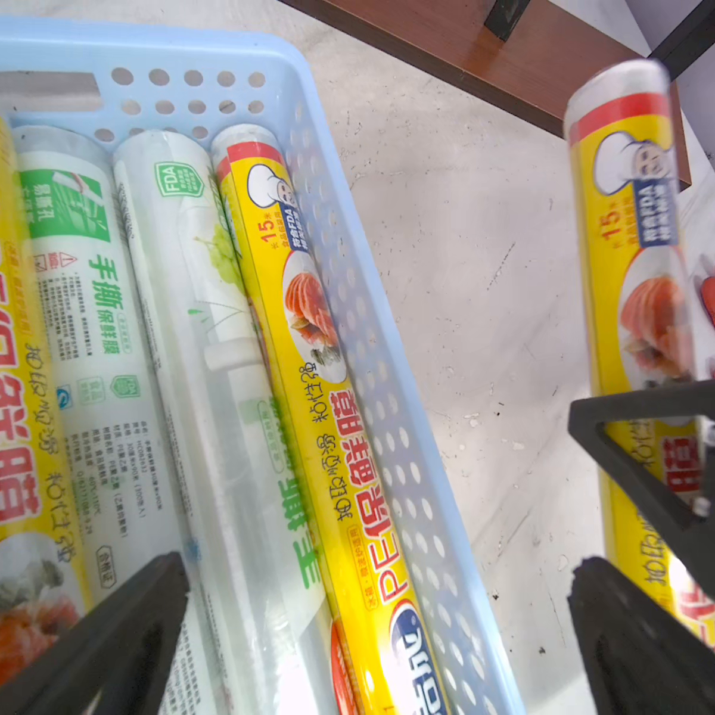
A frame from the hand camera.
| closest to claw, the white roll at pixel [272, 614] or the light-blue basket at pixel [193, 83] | The white roll |
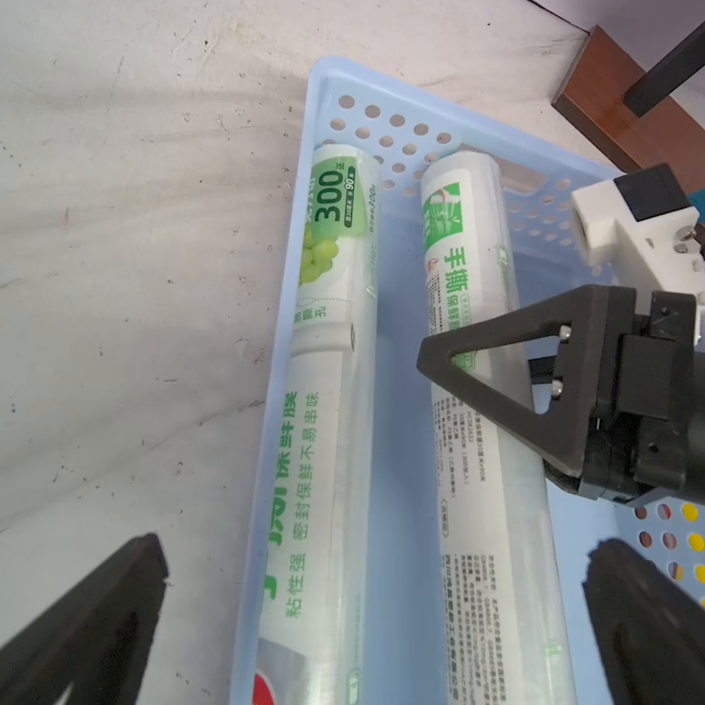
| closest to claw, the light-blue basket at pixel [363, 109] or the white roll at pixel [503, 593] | The white roll |
